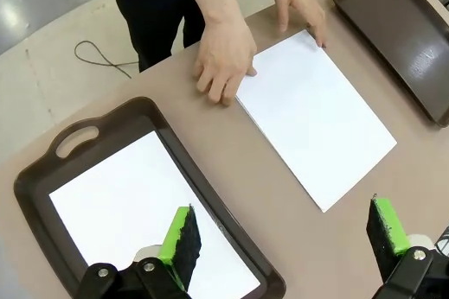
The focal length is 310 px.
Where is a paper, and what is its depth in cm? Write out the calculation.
Pixel: (308, 111)
Opposite edges: (261, 52), (361, 178)
Span in pixels = √((361 - 261)² + (178 - 52)²) = 161 px
Physical span ≈ 29.9 cm
Depth = focal length · physical span / span in pixels = 310 · 29.9 / 161 = 57.6 cm
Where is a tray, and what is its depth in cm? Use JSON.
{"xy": [389, 13], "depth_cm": 70.5}
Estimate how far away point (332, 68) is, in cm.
61.1
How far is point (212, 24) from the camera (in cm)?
46.8
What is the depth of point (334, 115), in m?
0.574
